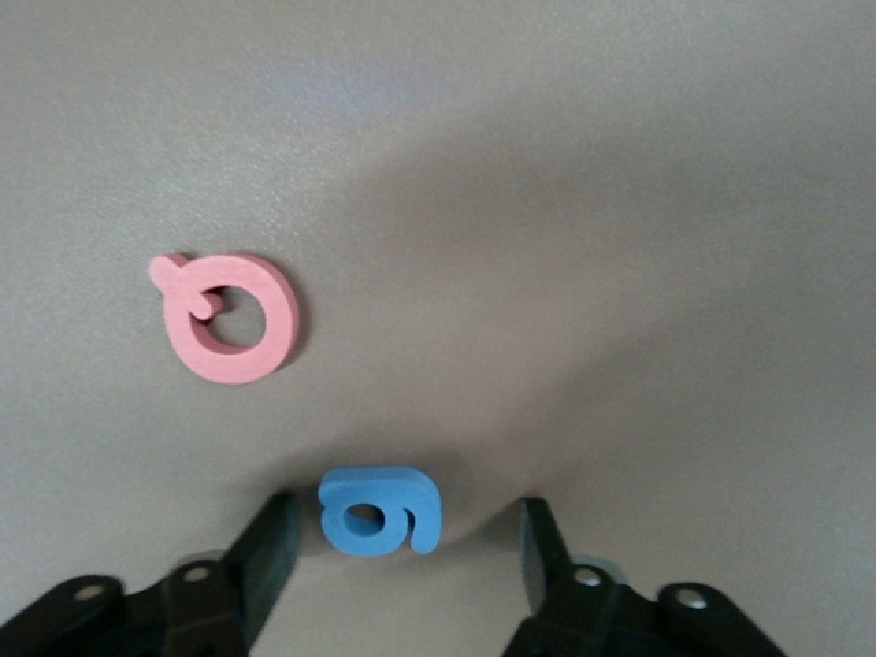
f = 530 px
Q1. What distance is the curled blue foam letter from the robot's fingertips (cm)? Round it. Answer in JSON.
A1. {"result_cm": 3}

